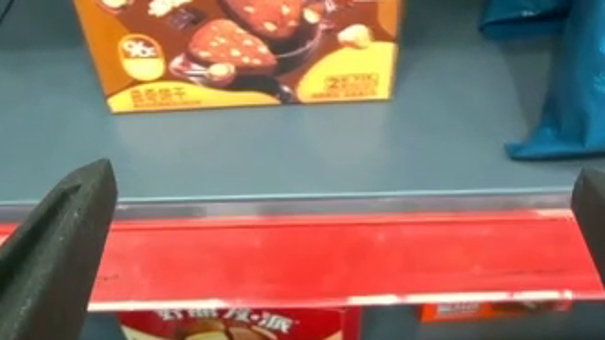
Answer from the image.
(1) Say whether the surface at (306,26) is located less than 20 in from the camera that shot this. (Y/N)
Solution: Y
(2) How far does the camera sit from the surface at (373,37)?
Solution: 10.5 in
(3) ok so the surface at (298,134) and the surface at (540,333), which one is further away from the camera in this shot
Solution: The surface at (540,333)
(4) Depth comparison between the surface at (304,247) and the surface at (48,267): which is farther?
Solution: The surface at (304,247)
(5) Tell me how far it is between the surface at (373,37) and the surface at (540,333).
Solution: 18.9 in
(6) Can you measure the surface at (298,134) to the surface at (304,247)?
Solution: 2.2 in
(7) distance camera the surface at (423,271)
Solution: 10.0 in
